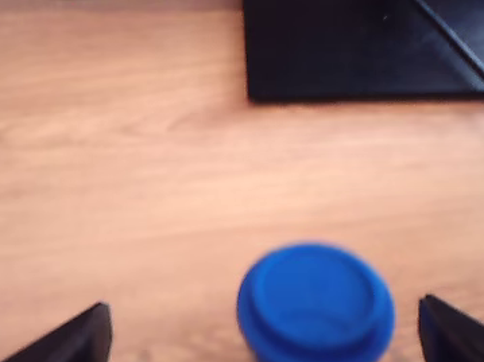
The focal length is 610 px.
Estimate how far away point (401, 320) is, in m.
0.178
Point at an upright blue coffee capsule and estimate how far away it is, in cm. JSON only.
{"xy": [314, 329], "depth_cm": 12.6}
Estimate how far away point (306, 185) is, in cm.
22.2
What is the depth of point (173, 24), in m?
0.316
